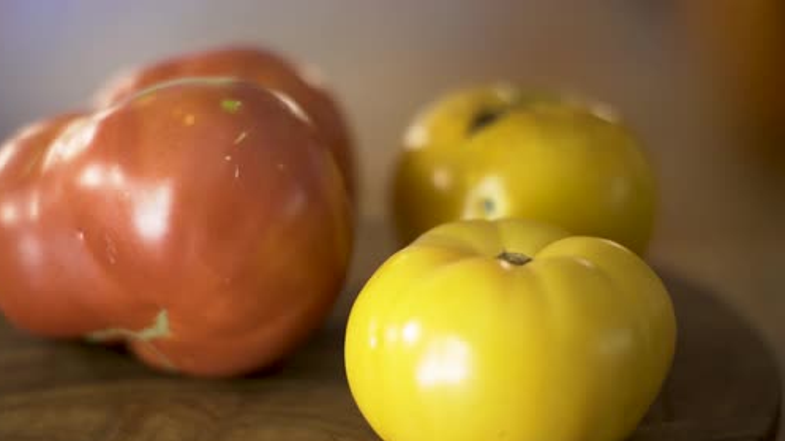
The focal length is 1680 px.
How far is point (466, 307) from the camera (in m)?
0.415
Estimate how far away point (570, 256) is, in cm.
42.8
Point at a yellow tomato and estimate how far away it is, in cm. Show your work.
Location: (509, 350)
Edges: (348, 362), (673, 334)
Size in pixels = √((673 − 348)² + (362 − 334)²) = 326 px
Physical size ≈ 8.2 cm
Distance = focal length × physical size / size in pixels = 1680 × 8.2 / 326 = 42.3 cm
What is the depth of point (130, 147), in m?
0.472
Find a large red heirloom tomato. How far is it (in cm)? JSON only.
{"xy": [168, 228], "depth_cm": 46.4}
